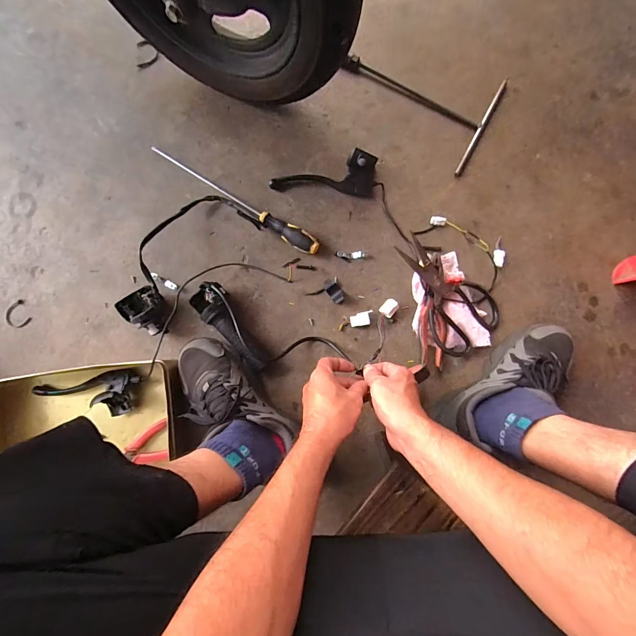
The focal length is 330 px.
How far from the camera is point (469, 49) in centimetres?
62.6

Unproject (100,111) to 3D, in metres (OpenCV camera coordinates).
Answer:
(-0.398, -0.378, 0.614)

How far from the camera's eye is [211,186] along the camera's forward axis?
59.3 centimetres

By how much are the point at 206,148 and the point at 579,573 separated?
0.720 meters

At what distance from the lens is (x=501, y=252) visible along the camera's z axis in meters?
0.586

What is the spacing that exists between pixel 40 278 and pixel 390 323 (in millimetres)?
618

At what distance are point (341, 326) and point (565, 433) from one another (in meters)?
0.333

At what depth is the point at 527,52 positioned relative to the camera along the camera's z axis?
0.642 meters

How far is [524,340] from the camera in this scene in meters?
0.547

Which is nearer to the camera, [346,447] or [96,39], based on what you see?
[346,447]

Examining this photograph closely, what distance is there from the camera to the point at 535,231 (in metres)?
0.607

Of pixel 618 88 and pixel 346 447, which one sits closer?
pixel 346 447

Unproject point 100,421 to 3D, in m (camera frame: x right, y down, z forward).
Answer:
(-0.363, 0.172, 0.557)

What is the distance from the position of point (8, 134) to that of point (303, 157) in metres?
0.534

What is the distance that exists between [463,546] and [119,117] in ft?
2.741

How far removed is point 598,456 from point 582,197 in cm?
49.2

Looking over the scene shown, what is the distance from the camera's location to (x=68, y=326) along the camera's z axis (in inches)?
23.08

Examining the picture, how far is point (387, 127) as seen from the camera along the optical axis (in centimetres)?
60.8

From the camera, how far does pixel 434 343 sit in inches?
22.36

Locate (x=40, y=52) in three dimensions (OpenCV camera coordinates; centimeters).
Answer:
(-52.1, -49.9, 62.9)
